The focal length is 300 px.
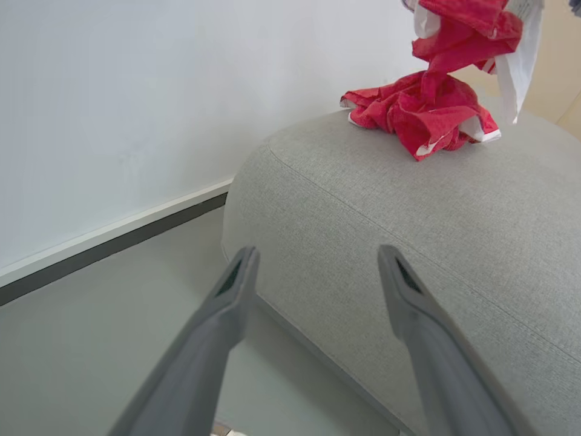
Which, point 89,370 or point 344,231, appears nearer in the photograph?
point 344,231

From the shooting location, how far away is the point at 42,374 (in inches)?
16.73

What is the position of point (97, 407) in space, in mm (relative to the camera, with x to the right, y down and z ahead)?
(-271, 267, 408)

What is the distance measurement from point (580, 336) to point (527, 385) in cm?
7.2

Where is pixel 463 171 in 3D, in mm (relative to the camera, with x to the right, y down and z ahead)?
(242, -65, 395)

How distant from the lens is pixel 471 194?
1.190 feet

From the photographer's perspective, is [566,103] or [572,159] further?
[566,103]

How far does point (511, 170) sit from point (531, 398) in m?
0.322

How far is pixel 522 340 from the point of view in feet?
0.863

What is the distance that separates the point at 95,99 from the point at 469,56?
0.495 metres

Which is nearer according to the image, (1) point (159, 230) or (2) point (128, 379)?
(2) point (128, 379)

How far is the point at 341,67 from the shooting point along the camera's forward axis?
84.6cm

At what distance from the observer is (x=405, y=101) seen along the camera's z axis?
39.6 cm

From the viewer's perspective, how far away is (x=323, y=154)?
38.7 centimetres

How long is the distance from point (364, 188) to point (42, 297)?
56.4cm

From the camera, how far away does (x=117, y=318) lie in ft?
1.678

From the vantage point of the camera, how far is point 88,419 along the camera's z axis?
0.394m

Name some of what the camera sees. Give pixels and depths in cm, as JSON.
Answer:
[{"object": "grey seat", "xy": [438, 229], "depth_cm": 32.2}]
